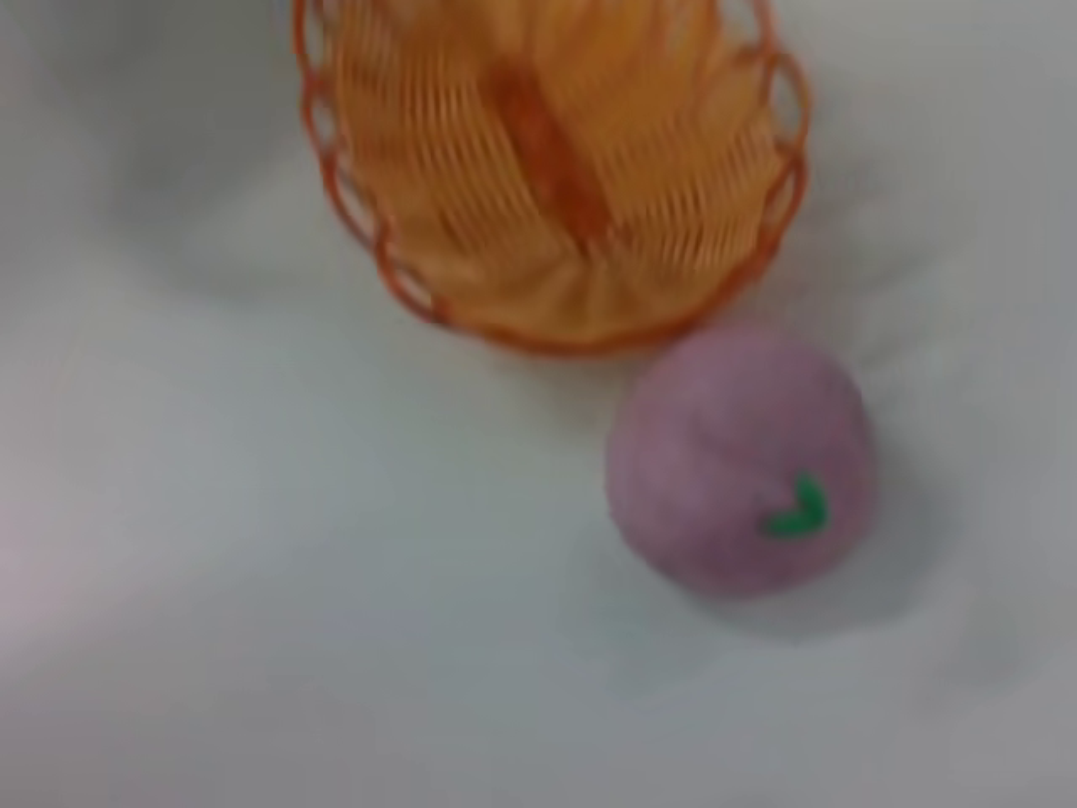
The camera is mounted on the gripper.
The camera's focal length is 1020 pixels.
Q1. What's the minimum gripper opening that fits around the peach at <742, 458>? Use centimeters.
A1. Something like 6.1 cm.

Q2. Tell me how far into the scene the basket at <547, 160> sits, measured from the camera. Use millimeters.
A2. 299 mm or so.

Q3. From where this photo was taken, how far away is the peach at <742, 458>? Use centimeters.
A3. 21.9 cm, roughly.

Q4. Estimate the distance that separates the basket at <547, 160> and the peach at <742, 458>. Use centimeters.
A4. About 12.3 cm, straight-line.

